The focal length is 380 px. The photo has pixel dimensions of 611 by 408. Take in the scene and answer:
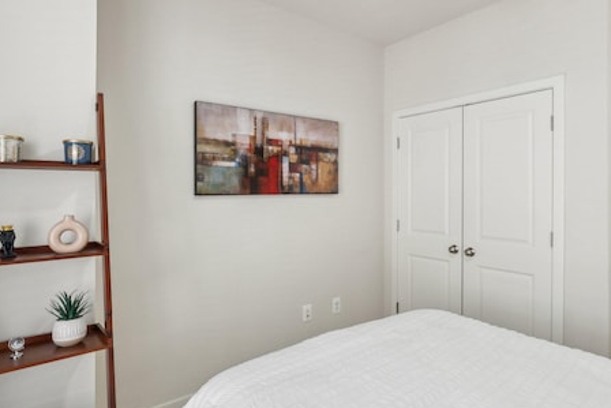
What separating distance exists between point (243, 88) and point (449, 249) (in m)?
1.94

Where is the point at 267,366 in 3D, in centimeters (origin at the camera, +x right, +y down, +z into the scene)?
(-14, 61, 147)

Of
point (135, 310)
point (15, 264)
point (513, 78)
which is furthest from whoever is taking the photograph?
point (513, 78)

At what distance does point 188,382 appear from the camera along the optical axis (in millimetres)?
2390

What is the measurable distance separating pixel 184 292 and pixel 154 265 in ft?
0.85

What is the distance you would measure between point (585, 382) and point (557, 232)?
1.26 m

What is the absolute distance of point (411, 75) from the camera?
3.20 meters

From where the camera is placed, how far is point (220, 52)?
95.6 inches

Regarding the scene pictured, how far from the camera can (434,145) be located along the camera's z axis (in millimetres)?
3046

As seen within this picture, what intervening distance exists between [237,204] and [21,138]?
132 centimetres

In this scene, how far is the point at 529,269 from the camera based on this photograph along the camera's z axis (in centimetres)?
254

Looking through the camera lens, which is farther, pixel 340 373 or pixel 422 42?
pixel 422 42

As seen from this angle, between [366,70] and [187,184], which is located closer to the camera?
[187,184]

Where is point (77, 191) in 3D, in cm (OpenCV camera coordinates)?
(-97, -5, 163)

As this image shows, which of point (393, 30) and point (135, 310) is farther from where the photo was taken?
point (393, 30)

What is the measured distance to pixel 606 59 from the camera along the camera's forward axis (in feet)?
7.09

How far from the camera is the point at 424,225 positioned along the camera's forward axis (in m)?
3.14

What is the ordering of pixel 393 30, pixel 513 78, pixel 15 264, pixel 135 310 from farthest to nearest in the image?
pixel 393 30 → pixel 513 78 → pixel 135 310 → pixel 15 264

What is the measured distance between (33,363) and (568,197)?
2.81 meters

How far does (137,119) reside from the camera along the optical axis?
7.04 feet

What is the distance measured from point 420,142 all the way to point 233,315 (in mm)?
1973

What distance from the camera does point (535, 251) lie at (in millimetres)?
2509

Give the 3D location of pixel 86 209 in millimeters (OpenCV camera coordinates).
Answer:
(-939, 21, 1652)
